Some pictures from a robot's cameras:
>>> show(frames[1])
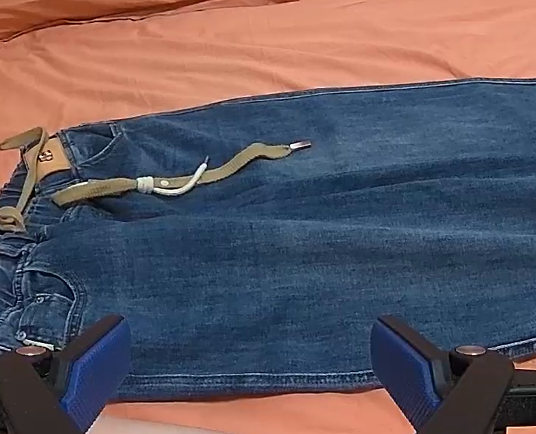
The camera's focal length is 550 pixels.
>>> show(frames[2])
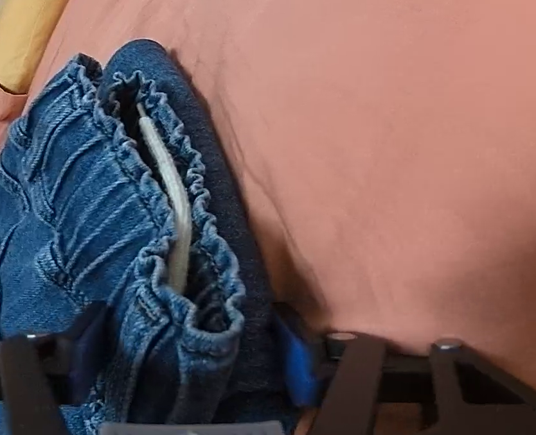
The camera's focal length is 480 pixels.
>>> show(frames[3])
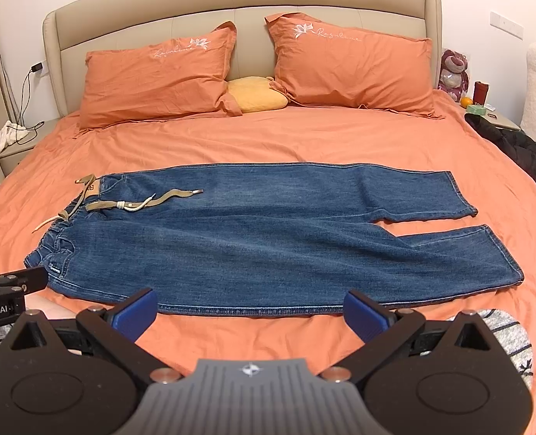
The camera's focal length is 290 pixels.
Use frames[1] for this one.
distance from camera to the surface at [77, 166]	55.5 centimeters
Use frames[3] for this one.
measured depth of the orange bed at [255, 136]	84.4 centimeters
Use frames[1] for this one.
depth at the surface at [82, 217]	49.6 centimeters
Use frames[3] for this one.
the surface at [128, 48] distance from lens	105.6 centimeters
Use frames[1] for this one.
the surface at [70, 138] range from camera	60.0 centimeters
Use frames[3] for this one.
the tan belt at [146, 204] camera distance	55.8 centimeters
